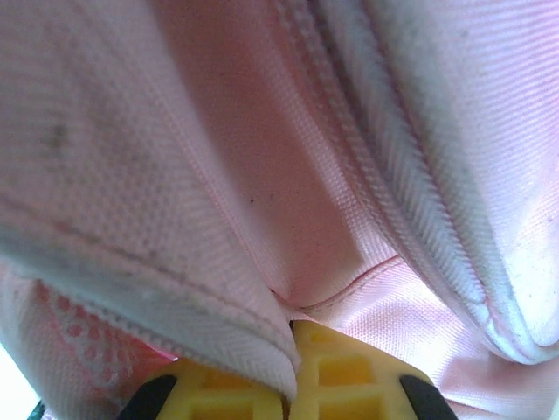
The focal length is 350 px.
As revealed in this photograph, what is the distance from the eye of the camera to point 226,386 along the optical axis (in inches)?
2.41

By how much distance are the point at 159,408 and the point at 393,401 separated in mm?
38

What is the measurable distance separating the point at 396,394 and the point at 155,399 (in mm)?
40

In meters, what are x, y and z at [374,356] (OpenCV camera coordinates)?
(0.020, 0.029, 0.070)

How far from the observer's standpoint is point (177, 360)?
2.69 inches

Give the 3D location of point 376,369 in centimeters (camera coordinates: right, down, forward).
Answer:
(1.9, 3.0, 6.6)

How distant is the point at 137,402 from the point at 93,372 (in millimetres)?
16

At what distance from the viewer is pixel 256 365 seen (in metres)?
0.061

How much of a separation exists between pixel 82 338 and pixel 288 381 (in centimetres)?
3.9

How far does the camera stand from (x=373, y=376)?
0.212ft

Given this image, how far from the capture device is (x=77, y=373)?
0.066 m

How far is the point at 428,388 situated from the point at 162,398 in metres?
0.046

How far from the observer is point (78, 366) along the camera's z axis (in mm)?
65

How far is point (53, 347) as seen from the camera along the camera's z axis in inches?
2.51

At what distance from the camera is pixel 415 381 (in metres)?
0.062

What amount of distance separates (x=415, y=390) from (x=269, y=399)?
0.025m

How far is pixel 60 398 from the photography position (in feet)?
0.216

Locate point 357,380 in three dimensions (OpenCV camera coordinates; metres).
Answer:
(0.016, 0.034, 0.070)
